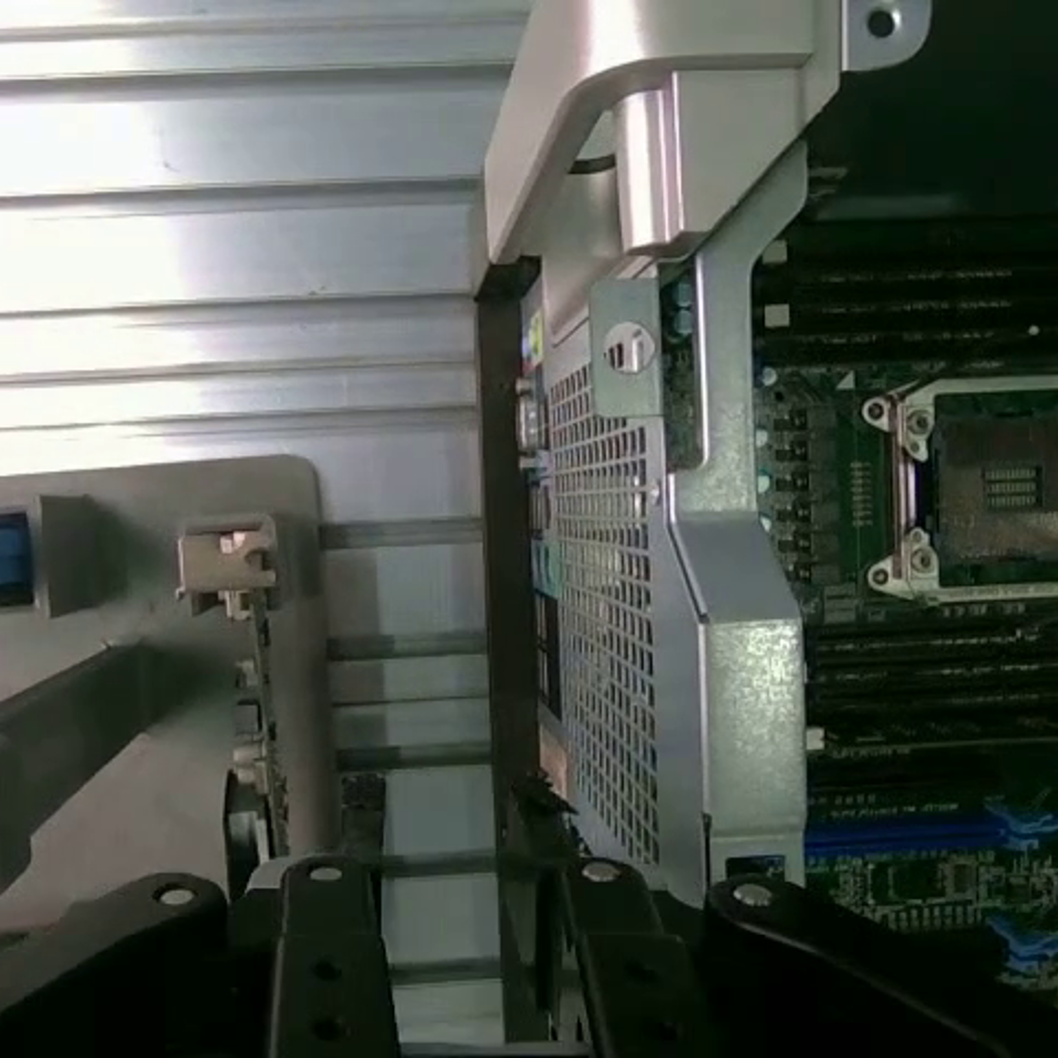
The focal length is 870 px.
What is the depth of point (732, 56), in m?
0.14
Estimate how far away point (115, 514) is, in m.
0.30
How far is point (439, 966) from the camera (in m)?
0.31
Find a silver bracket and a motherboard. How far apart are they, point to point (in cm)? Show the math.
Silver bracket: at (624, 307), depth ≈ 15.2 cm
Motherboard: at (937, 353), depth ≈ 28.9 cm
Difference in the image plane ≈ 14.1 cm
Depth difference = 28.9 - 15.2 = 13.7 cm
Total distance = √(difference in the image plane² + depth difference²) = √(14.1² + 13.7²) = 19.7 cm
